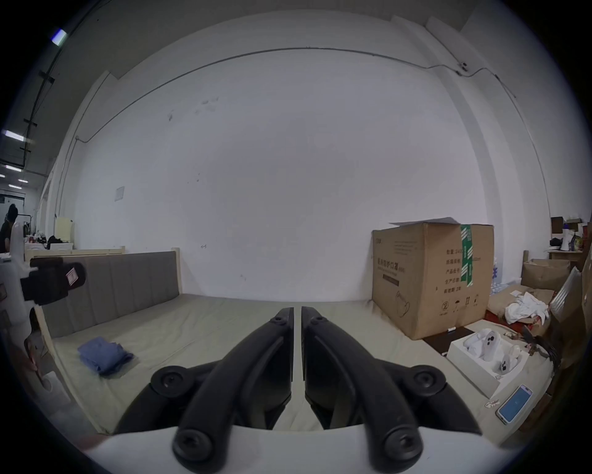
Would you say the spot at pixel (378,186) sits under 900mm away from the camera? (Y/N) N
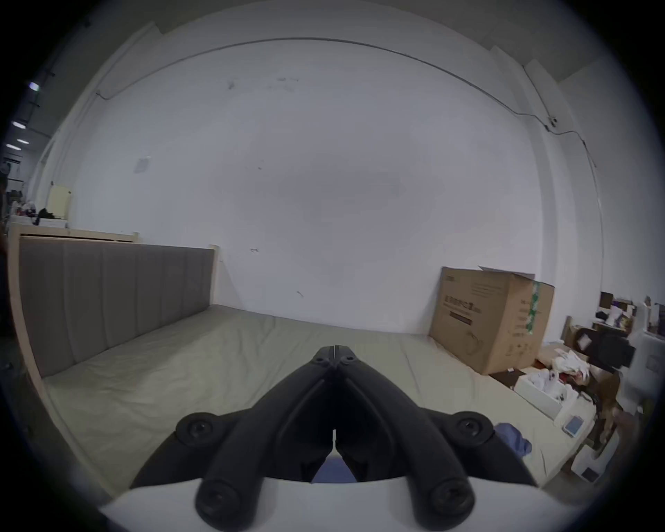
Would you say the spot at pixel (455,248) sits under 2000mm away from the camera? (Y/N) Y
